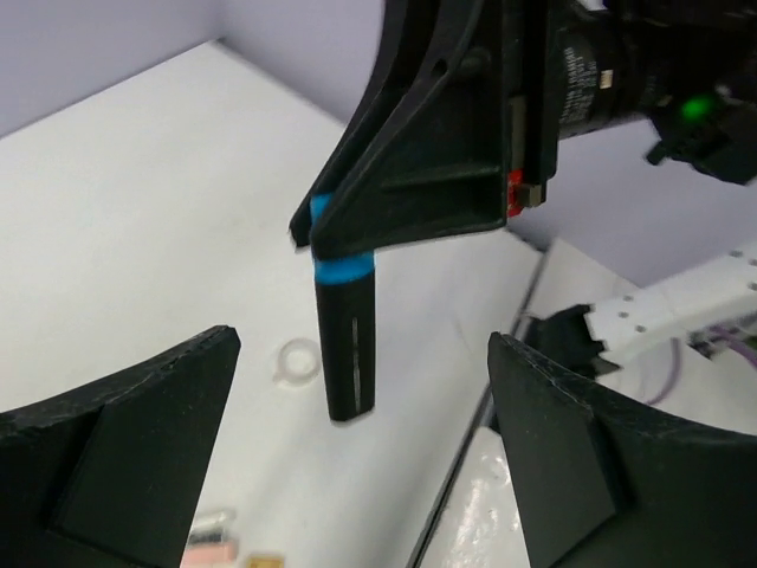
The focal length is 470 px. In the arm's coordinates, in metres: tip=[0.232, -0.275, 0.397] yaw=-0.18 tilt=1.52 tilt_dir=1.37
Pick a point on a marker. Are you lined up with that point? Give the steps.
Marker: pixel (345, 281)
Spot straight below the gripper: (257, 531)
Offset right in the picture: about -0.002 m
Offset up in the picture: about 0.038 m
Picture right, in the arm's axes = (cos(yaw), sin(yaw)) = (cos(-0.18), sin(-0.18)) = (0.984, -0.179)
Picture up, in the arm's axes = (-sin(yaw), cos(yaw)) = (0.179, 0.984)
Move = offset right * picture right + offset up * picture up = -0.002 * (0.984, -0.179) + 0.038 * (0.179, 0.984) = (0.005, 0.038) m
Goal = tip + move = (0.232, -0.275) + (0.005, 0.038) = (0.237, -0.237) m
Distance to move = sqrt(0.005^2 + 0.038^2) = 0.038 m
Lined up (within 0.02 m)? 0.038 >= 0.02, so no
